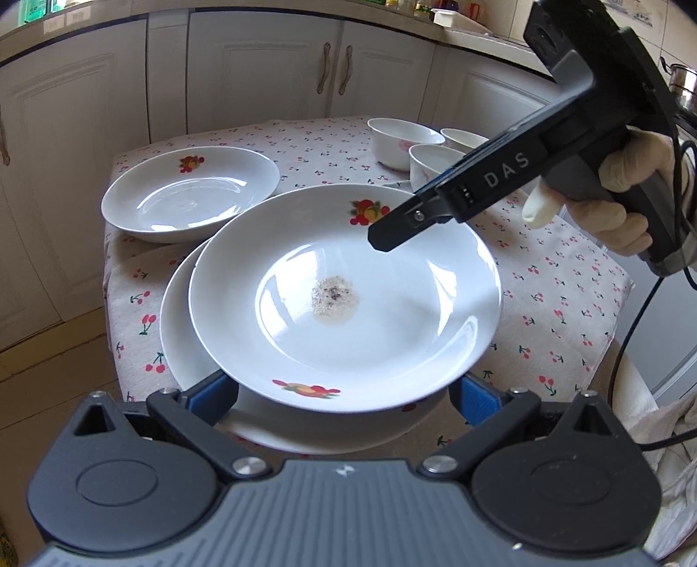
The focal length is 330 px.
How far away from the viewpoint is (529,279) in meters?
0.288

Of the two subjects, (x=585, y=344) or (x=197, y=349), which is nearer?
(x=197, y=349)

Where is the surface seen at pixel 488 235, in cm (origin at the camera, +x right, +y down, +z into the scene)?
(16.1, -6.5, 33.8)

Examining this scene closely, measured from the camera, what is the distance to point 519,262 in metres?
0.307

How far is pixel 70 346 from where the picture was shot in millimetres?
690

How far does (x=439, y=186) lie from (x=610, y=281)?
1.187 feet

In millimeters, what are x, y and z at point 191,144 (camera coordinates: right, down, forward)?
(-233, -223, 413)

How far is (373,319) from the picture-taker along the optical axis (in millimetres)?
184

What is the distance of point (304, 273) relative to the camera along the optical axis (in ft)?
0.666

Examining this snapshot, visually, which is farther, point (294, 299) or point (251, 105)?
point (251, 105)

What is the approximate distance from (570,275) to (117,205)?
19.19 inches

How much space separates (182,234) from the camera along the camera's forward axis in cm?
22.5

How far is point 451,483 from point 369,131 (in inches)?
23.41

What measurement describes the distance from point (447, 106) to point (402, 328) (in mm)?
987

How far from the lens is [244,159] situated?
33.3cm

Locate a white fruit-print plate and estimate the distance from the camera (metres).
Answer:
[392, 332], 0.176 metres

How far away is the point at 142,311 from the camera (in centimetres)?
20.0
